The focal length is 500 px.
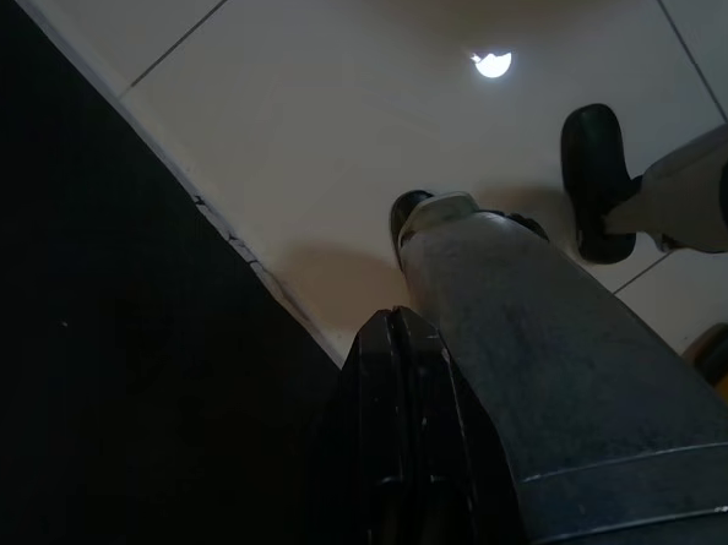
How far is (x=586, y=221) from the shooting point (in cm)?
57.7

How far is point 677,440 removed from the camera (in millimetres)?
96

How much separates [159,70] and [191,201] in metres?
0.14

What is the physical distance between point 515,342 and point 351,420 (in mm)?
64

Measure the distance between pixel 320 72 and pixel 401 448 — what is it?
1.778 ft

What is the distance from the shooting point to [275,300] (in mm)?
580

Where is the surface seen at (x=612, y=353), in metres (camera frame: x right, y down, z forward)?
(0.058, 0.019, 0.115)

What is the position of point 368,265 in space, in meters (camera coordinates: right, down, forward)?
(0.005, -0.009, 0.591)

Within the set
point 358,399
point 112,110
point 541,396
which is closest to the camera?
point 358,399

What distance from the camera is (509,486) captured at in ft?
0.22

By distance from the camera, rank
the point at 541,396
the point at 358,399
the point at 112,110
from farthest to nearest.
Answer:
the point at 112,110 → the point at 541,396 → the point at 358,399

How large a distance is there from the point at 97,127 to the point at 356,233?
30.3cm

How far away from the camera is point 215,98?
21.63 inches

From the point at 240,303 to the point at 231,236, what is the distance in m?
0.08

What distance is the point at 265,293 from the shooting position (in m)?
0.58

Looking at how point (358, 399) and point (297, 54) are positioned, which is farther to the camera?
point (297, 54)

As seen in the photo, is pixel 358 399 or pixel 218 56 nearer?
pixel 358 399

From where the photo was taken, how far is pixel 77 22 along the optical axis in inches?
20.57

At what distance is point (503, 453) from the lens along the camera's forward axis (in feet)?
0.24

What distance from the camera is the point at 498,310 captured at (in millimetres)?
140

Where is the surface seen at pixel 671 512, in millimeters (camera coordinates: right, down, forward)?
(52, 41, 84)

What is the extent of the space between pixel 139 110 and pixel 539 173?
0.46 m
